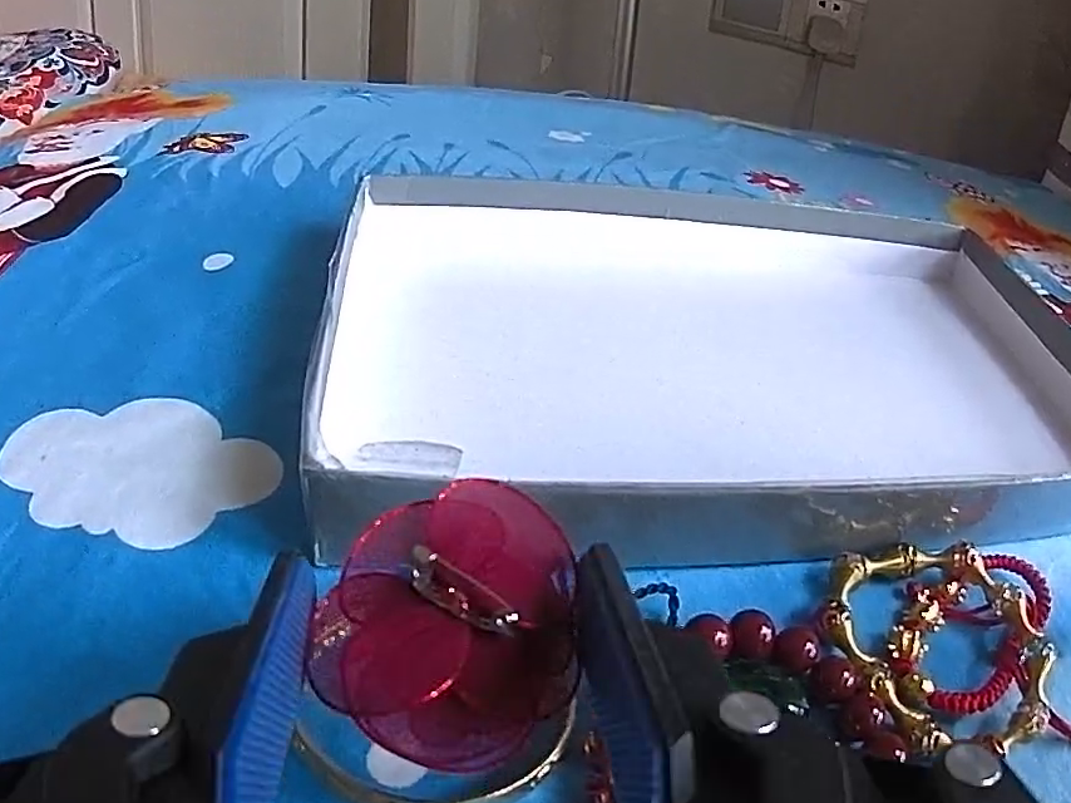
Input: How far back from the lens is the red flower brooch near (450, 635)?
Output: About 11.0 cm
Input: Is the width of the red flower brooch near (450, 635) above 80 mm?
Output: No
